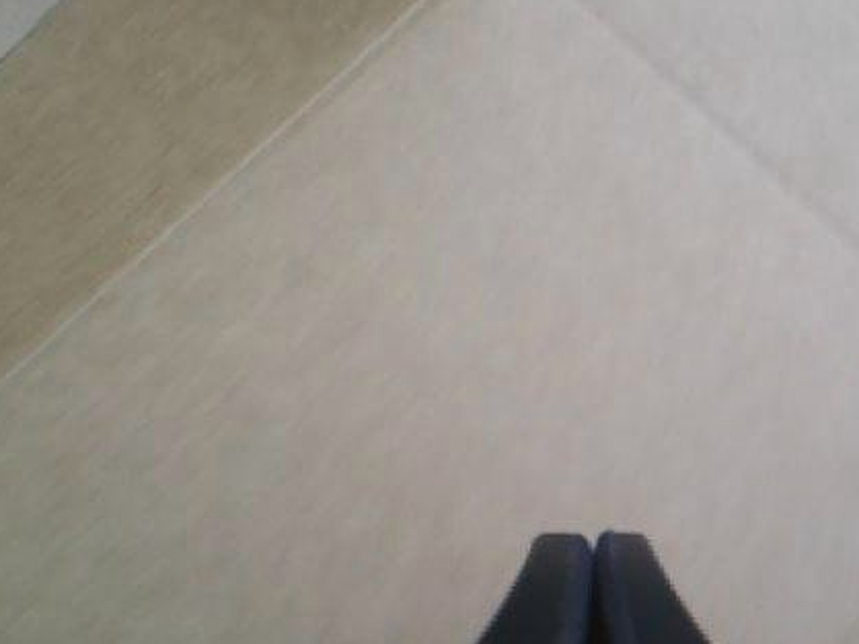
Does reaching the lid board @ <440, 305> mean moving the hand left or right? left
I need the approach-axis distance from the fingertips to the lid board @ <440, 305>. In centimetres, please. around 16.2 centimetres
